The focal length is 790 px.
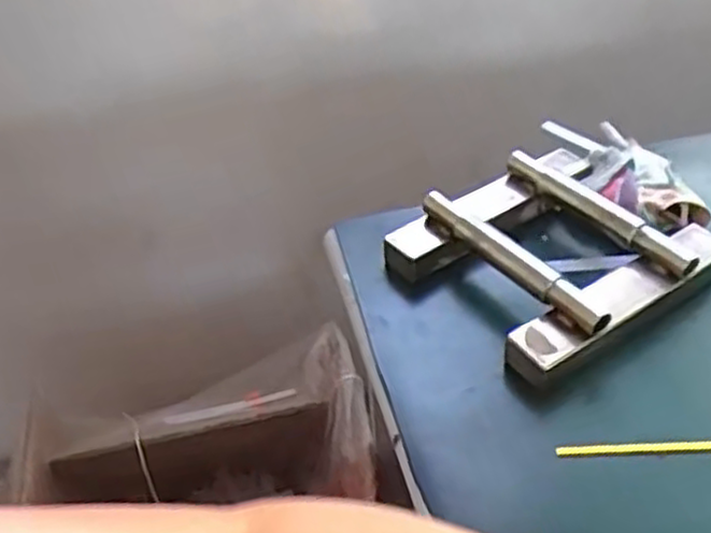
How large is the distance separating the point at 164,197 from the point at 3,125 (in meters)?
0.266

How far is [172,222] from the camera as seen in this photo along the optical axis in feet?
4.027

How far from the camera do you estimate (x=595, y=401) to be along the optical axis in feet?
1.730

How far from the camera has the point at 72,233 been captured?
1.281 m

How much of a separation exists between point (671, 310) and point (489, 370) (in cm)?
14.6

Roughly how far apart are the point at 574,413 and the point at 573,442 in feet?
0.077

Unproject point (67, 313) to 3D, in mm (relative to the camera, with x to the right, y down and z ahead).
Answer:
(-489, 79, 1336)

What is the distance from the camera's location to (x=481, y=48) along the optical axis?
1111mm

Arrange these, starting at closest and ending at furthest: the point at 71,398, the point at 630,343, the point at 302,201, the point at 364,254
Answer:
the point at 630,343 → the point at 364,254 → the point at 302,201 → the point at 71,398

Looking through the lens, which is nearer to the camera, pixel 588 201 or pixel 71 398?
pixel 588 201

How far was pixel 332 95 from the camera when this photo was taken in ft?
3.264

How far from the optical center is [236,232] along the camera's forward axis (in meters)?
1.203

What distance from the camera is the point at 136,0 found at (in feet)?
3.047

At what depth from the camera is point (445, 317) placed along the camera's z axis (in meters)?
0.585

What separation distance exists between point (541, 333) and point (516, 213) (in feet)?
0.470

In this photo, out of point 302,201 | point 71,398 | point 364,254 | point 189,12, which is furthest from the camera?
point 71,398

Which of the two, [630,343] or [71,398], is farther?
[71,398]

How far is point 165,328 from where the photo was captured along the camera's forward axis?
1310 millimetres

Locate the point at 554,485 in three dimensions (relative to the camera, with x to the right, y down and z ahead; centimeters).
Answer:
(12.3, 13.6, 49.3)

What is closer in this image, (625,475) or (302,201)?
(625,475)

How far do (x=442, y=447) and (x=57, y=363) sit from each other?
1020mm

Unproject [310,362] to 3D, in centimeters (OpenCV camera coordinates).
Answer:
(-5.4, 11.6, 95.2)

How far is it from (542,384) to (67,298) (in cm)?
100.1
